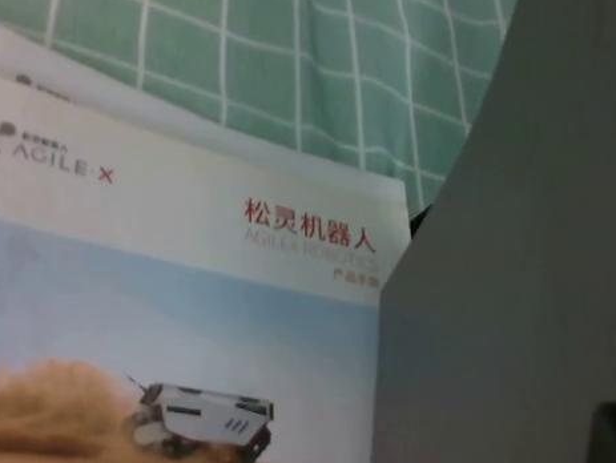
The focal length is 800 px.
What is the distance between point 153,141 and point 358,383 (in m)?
0.146

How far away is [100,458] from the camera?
0.281 meters

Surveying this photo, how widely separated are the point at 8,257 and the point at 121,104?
0.109 meters

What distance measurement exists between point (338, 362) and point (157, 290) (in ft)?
0.286

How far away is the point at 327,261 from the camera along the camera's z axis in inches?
15.33

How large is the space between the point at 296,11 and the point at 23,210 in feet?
0.774

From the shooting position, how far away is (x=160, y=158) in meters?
0.373

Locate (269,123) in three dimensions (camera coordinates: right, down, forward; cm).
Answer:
(-2.1, -5.9, 43.4)

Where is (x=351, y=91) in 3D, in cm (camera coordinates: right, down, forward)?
(2.6, -8.4, 47.9)

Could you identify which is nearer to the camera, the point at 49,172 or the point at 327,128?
the point at 49,172

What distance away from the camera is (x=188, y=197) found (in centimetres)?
36.9

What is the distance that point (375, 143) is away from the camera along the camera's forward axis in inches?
18.39

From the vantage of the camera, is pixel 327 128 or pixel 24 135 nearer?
pixel 24 135

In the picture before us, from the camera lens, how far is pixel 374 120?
47.6 cm

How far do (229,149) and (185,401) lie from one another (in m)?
0.146

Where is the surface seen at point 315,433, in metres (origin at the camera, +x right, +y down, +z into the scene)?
(0.003, 0.083, 0.331)

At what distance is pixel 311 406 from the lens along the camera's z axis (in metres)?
0.338

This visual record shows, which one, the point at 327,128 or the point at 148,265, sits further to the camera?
the point at 327,128

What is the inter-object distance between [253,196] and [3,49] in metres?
0.128

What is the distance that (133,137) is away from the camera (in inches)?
14.59

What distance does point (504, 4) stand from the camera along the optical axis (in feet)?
2.000
